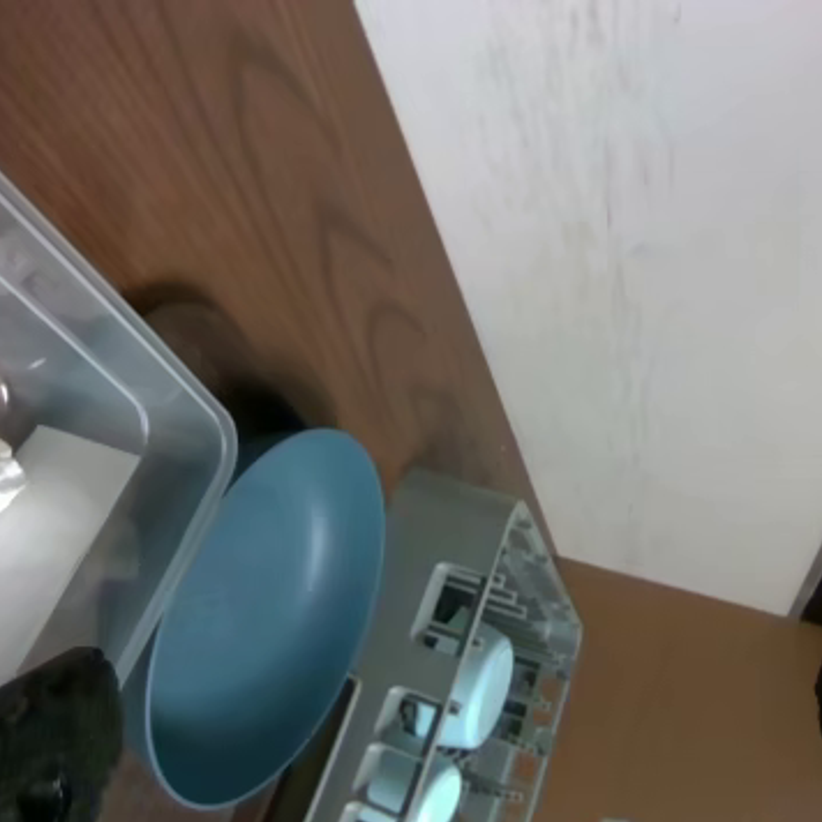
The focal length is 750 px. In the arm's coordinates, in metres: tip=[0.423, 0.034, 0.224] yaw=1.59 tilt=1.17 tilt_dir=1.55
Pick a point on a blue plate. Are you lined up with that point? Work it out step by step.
Blue plate: at (252, 654)
Going straight down, the gripper lands: left of the picture
Gap right in the picture ≈ 0.194 m
Gap up in the picture ≈ -0.266 m
Picture right, in the arm's axes = (cos(yaw), sin(yaw)) = (cos(1.59), sin(1.59)) = (-0.019, 1.000)
Picture up, in the arm's axes = (-sin(yaw), cos(yaw)) = (-1.000, -0.019)
Move = gap right × picture right + gap up × picture up = 0.194 × (-0.019, 1.000) + (-0.266) × (-1.000, -0.019) = (0.262, 0.199) m
Target = tip + move = (0.423, 0.034) + (0.262, 0.199) = (0.685, 0.233) m
Distance to move = √(0.262² + 0.199²) = 0.329 m
Lined up (within 0.02 m)? 0.329 ≥ 0.02, so no
